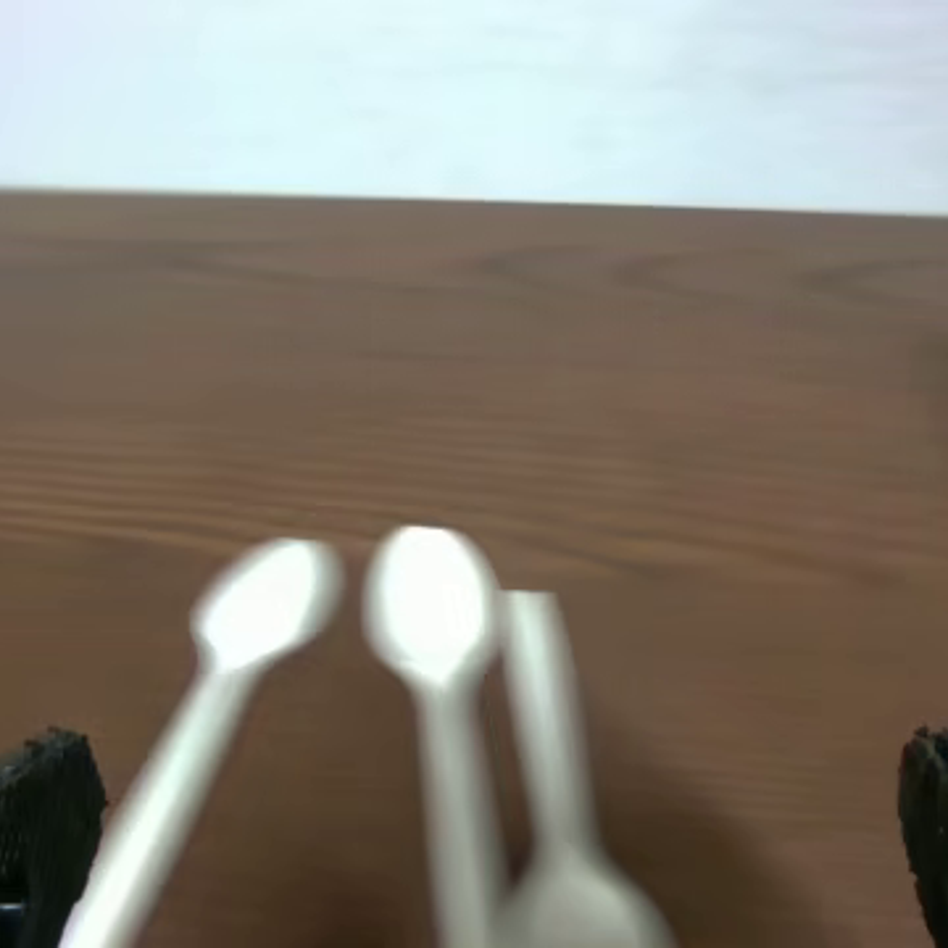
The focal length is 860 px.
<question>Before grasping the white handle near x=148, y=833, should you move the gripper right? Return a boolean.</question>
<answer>False</answer>
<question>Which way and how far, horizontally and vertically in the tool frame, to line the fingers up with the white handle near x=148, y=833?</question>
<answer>Left: 9.8cm; down: 12.9cm</answer>
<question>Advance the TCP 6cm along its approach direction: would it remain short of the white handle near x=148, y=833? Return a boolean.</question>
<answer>True</answer>
